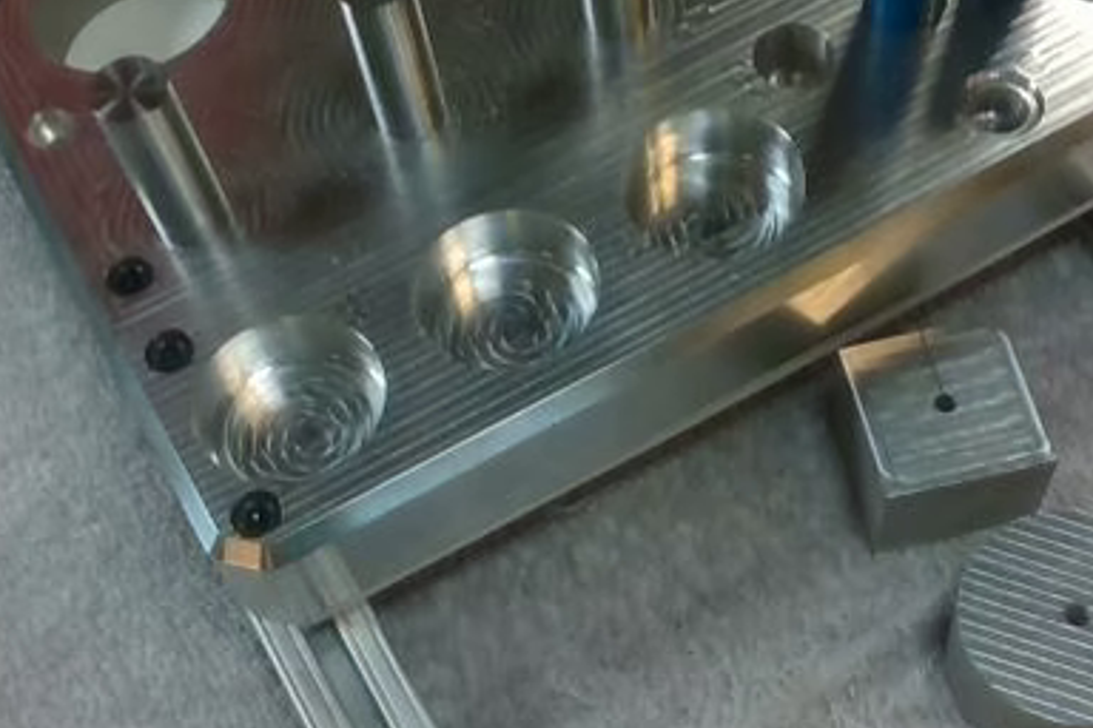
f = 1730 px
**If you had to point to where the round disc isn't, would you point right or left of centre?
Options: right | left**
left

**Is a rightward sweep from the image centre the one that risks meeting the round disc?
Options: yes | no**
yes

